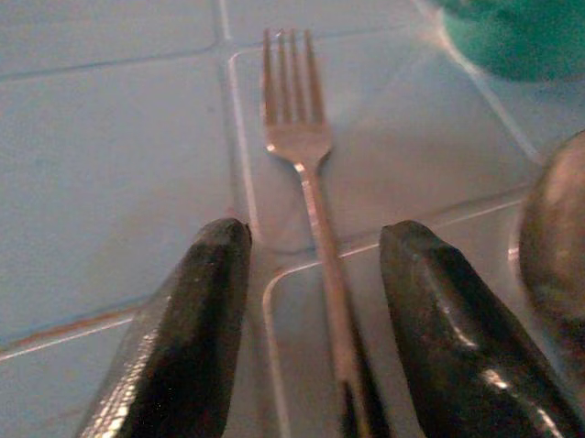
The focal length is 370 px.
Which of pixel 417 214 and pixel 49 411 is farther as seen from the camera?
pixel 417 214

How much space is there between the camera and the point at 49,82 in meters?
0.137

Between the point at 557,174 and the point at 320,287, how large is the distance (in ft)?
0.289

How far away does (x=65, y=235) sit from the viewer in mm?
110

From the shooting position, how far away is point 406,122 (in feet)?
0.448

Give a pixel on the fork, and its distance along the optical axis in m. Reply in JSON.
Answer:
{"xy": [307, 195], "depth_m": 0.118}

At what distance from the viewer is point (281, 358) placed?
93 millimetres

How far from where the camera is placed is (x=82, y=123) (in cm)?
13.0

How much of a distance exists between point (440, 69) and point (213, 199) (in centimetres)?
11.4

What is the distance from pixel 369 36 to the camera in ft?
0.555

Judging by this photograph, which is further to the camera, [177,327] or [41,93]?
[41,93]

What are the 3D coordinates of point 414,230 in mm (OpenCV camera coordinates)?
(32, 3, 96)

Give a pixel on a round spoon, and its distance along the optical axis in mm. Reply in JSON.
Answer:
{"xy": [558, 238], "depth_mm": 105}

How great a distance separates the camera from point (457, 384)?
61 mm

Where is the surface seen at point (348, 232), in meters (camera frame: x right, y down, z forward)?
(0.017, 0.004, 0.113)

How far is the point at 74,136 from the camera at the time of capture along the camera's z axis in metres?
0.127

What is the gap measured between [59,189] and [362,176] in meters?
0.098

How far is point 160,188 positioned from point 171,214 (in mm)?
11
